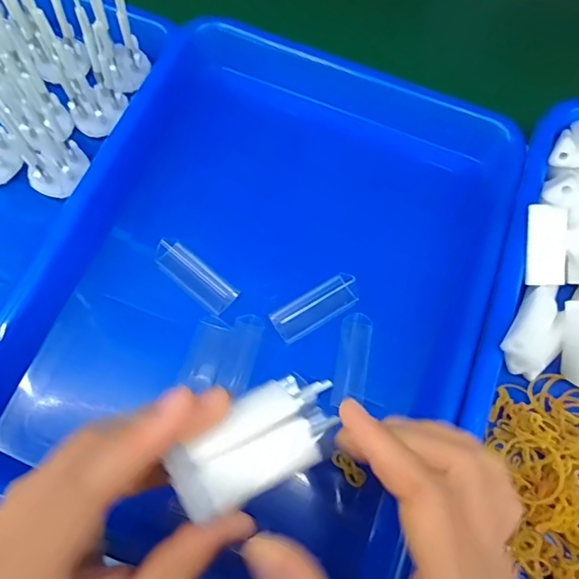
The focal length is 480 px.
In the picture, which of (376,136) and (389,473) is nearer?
(389,473)

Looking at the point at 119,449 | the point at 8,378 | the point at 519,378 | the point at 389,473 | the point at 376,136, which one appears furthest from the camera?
the point at 376,136

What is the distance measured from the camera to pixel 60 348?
282mm

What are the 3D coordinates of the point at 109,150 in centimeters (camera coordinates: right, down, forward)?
(-11.2, -8.5, 30.6)

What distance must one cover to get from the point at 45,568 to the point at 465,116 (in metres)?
0.337

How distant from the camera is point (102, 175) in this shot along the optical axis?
0.301 metres

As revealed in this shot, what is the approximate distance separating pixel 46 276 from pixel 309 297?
0.152 metres

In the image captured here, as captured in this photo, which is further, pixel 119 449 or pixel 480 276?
pixel 480 276

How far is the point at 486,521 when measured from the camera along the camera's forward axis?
6.66 inches

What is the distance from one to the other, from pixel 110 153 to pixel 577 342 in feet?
0.980

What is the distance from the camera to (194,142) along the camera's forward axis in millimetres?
335

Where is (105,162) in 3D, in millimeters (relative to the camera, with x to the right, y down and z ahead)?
(-113, -77, 304)

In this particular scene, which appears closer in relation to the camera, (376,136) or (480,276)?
(480,276)

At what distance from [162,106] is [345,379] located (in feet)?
0.697

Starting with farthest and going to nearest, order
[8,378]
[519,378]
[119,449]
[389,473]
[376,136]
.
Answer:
[376,136]
[519,378]
[8,378]
[389,473]
[119,449]

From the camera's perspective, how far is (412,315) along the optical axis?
0.960 feet

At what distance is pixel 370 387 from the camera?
27.8 centimetres

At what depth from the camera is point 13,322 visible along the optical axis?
0.260 metres

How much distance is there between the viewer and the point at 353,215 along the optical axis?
0.339m

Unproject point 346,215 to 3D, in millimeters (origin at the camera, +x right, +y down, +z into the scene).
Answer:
(39, -49, 340)

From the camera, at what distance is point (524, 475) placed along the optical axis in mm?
254

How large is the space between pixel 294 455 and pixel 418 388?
110 mm

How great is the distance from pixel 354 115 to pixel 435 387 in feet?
0.652
